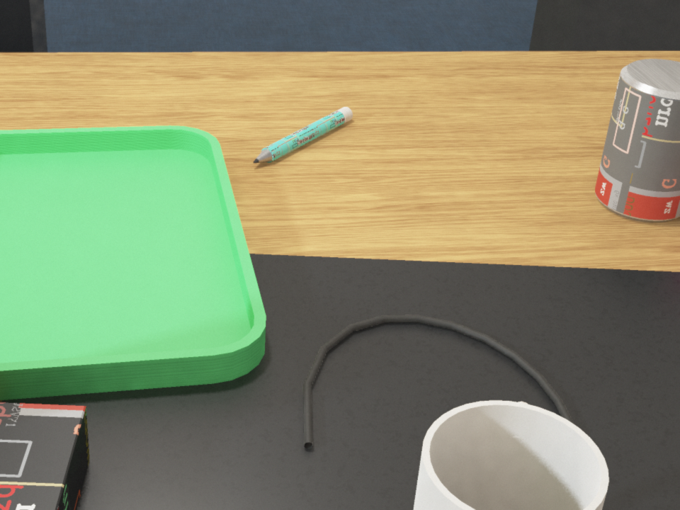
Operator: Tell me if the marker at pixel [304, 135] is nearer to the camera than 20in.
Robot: nope
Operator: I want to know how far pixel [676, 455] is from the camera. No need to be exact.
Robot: 24in
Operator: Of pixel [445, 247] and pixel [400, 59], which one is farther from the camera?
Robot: pixel [400, 59]
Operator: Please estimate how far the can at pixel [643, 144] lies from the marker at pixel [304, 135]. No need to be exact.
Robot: 11in
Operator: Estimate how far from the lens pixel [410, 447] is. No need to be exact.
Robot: 24in
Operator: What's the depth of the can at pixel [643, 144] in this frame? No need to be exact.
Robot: 32in
